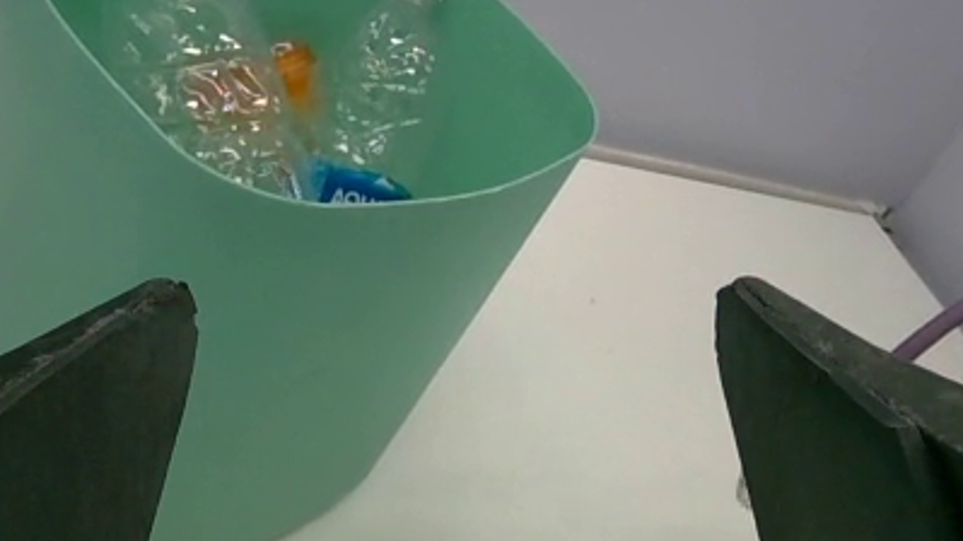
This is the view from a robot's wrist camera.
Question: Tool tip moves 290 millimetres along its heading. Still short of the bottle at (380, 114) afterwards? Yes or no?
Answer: No

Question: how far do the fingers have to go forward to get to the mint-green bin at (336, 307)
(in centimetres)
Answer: 9 centimetres

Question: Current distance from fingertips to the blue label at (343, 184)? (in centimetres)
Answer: 28 centimetres

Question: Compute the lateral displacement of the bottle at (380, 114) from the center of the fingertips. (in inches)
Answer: Left 2 inches

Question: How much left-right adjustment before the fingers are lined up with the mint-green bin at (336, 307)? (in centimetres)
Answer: Left 5 centimetres

